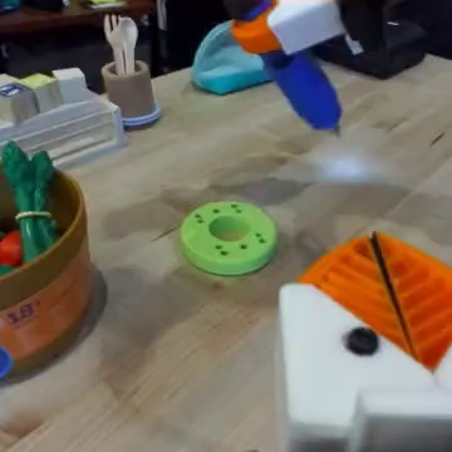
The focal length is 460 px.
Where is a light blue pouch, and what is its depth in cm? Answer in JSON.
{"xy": [229, 70], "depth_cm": 68.9}
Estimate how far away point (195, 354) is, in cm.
33.5
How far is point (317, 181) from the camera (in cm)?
52.7
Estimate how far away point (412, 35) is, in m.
0.806
